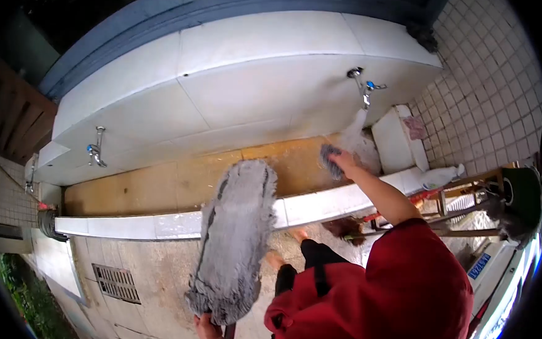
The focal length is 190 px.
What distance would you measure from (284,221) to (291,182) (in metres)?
0.351

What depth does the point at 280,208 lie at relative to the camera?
559mm

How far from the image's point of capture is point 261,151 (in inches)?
34.89

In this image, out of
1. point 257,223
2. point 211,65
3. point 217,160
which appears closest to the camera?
point 211,65

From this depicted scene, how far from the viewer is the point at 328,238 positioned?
1.263m

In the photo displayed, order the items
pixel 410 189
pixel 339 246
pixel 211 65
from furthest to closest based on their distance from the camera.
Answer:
pixel 339 246 > pixel 410 189 > pixel 211 65

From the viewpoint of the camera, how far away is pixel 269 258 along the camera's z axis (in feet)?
4.011

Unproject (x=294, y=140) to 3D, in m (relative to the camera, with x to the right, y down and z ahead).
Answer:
(0.110, -0.135, 0.887)

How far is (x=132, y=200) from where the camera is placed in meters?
0.810

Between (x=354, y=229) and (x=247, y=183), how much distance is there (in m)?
0.929

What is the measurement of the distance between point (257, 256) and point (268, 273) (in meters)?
0.934

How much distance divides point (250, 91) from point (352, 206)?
0.467 m

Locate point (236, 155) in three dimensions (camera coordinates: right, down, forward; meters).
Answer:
(-0.160, -0.065, 0.882)

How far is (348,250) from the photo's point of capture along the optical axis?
125.3cm

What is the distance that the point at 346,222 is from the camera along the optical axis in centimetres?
119.0

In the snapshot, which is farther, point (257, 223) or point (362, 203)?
point (362, 203)

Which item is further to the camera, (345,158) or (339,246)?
(339,246)

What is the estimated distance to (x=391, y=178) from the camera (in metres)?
0.618

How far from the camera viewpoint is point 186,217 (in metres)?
0.548

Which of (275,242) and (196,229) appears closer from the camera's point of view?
(196,229)

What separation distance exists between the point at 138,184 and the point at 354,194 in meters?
0.988

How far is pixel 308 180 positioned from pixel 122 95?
0.804m

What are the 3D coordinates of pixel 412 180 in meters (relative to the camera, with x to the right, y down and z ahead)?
(0.540, 0.048, 0.574)
